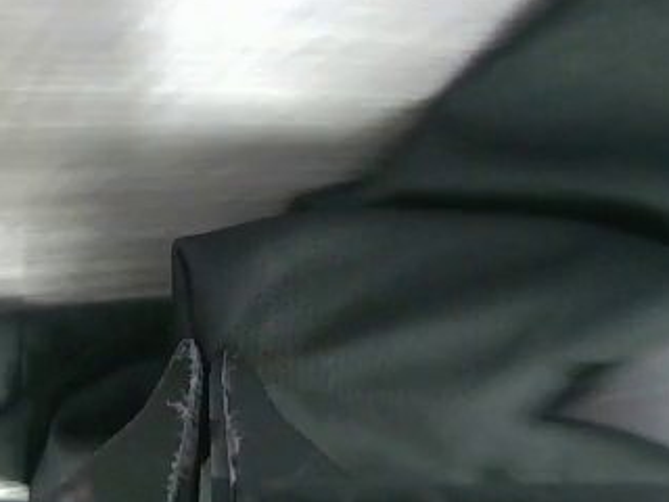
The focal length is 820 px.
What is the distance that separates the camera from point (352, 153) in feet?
0.59

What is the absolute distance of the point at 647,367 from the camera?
0.932 feet

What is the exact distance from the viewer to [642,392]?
0.29 m

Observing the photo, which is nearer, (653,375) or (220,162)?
(220,162)

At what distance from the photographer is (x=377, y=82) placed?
6.76 inches

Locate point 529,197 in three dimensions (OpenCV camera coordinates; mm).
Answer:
(46, -13, 203)

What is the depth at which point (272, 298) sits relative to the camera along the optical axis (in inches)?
7.24

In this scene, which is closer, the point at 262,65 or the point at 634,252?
the point at 262,65

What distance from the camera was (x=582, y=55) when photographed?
0.620 ft

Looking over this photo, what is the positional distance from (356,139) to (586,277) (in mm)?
77

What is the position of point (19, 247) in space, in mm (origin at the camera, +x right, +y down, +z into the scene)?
(-62, -1, 156)

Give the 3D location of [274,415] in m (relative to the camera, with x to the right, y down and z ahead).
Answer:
(-0.008, 0.022, 0.108)

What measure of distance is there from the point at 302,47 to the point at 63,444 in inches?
3.92

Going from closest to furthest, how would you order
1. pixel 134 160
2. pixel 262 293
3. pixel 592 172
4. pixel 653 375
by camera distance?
pixel 134 160 → pixel 262 293 → pixel 592 172 → pixel 653 375

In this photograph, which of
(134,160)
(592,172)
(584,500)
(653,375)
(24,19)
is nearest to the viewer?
(584,500)

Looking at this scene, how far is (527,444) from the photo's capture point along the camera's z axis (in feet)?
0.84

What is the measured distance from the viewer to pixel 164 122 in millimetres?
155

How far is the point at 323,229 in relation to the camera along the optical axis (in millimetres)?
182

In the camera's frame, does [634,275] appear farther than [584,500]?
Yes

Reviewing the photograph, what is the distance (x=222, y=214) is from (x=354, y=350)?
5.0 cm

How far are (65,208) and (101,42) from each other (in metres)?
0.03

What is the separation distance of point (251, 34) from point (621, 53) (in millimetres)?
89

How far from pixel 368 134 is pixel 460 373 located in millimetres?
75
